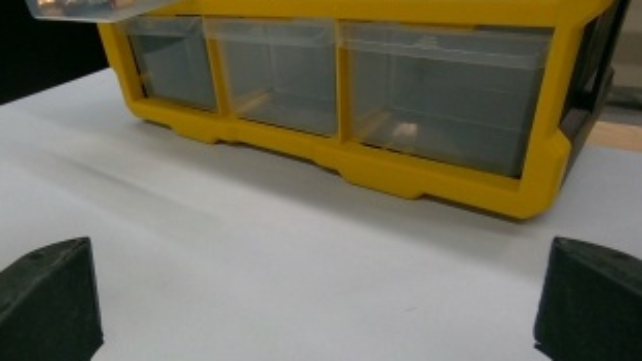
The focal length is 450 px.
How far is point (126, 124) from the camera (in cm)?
47.2
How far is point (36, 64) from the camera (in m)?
0.99
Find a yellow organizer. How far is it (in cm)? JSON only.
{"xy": [463, 77], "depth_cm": 24.7}
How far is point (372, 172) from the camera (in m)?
0.30
